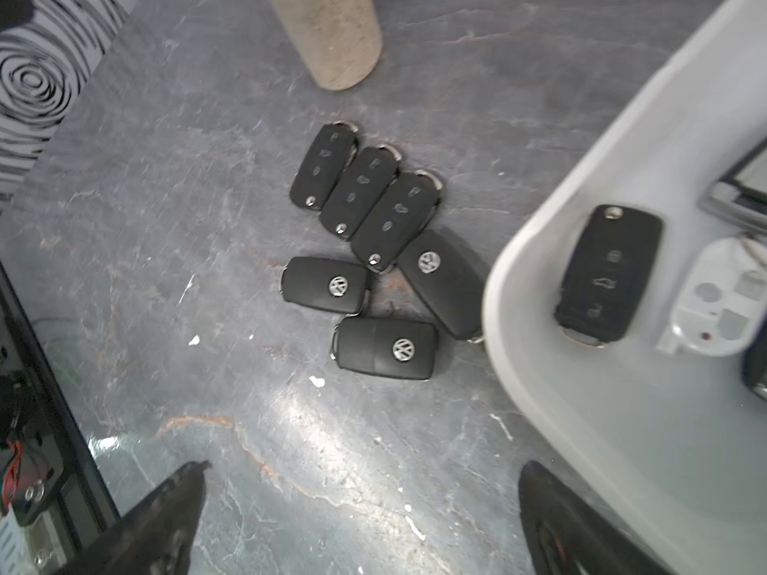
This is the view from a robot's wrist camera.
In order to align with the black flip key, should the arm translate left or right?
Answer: Right, as far as I can tell.
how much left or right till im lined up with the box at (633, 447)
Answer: About 0.131 m right, I think.
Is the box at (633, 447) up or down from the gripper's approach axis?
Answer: Go down.
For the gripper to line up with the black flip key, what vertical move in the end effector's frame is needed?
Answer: About 0.022 m up.
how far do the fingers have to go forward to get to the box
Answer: About 0.045 m along the axis.
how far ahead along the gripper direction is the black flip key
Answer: It's 0.083 m.
